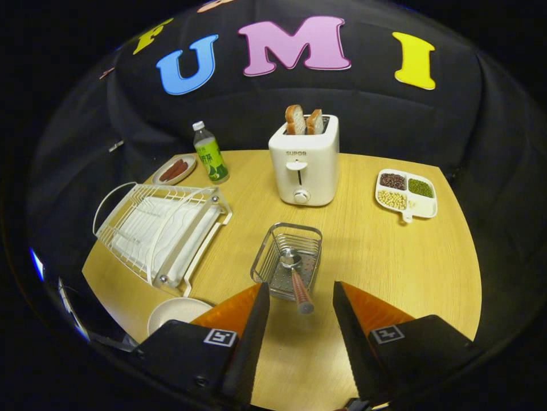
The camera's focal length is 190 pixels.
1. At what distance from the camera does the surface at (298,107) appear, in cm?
36.0cm.
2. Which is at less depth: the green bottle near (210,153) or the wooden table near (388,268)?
I'd say the wooden table.
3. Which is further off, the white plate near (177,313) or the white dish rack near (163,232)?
I think the white dish rack.
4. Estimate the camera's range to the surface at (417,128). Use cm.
Looks like 46.5cm.
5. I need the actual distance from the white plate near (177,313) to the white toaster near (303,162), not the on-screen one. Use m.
Around 0.385m, point to point.
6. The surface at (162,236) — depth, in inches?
Its depth is about 15.4in.
